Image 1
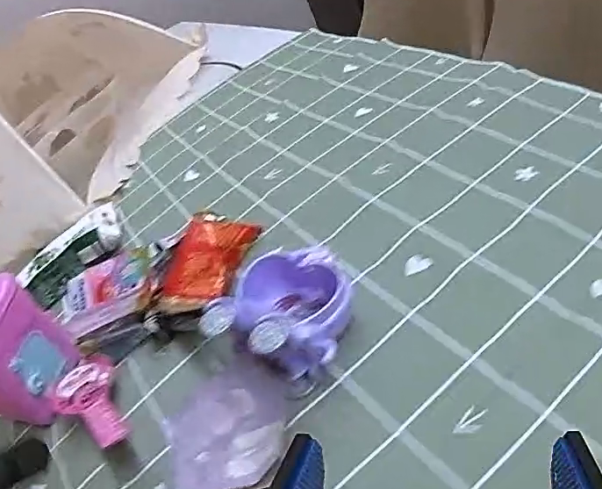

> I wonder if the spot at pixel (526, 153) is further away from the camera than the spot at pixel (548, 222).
yes
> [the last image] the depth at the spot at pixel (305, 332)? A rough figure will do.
26 cm
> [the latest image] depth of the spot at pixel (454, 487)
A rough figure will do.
21 cm
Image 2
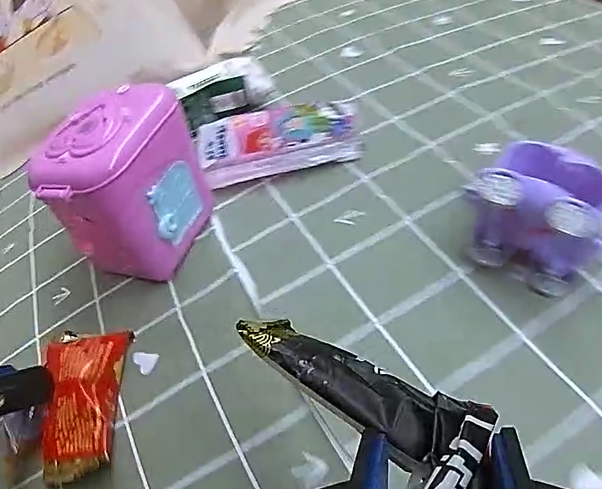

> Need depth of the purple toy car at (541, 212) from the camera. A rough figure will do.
22 cm
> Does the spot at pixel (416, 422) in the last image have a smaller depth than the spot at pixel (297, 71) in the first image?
yes
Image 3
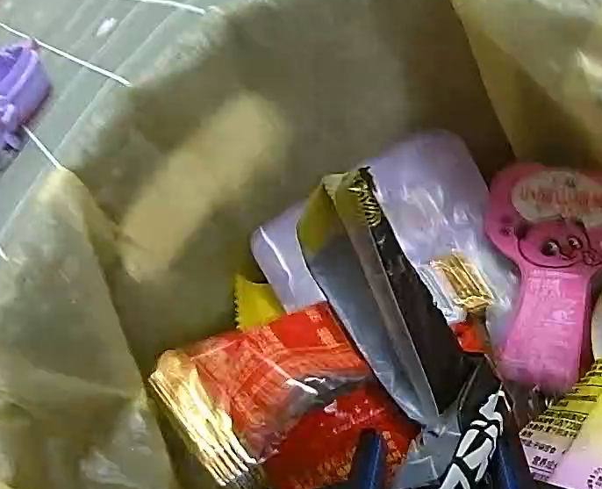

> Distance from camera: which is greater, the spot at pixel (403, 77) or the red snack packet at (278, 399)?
the spot at pixel (403, 77)
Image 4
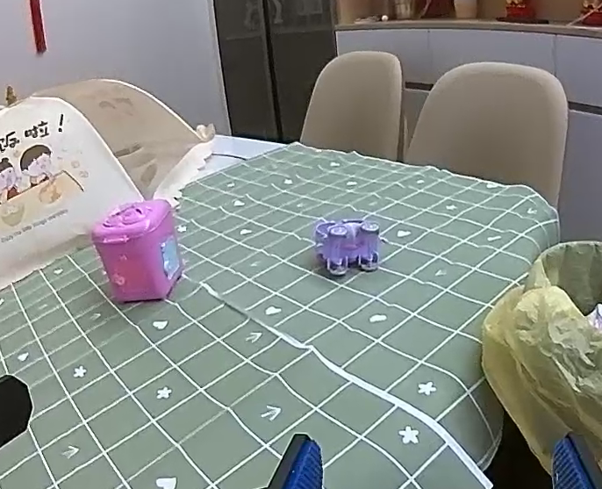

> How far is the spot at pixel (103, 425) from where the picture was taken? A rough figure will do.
43 cm
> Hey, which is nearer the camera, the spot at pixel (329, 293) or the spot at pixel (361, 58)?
the spot at pixel (329, 293)
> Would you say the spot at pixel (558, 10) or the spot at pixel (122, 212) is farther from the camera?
the spot at pixel (558, 10)
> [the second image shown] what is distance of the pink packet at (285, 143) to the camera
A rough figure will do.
36 cm
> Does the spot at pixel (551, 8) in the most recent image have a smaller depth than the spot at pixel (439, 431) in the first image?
no
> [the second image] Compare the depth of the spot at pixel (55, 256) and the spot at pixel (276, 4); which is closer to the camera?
the spot at pixel (55, 256)
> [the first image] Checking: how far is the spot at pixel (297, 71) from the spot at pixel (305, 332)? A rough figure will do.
43 cm
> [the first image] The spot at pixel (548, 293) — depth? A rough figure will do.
26 cm
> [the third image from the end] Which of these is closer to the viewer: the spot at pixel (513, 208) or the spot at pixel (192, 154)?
the spot at pixel (513, 208)
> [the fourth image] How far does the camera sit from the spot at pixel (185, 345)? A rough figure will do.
51 cm
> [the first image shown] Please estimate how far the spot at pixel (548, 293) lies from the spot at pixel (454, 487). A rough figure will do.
11 cm
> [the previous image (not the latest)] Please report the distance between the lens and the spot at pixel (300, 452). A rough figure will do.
11 cm
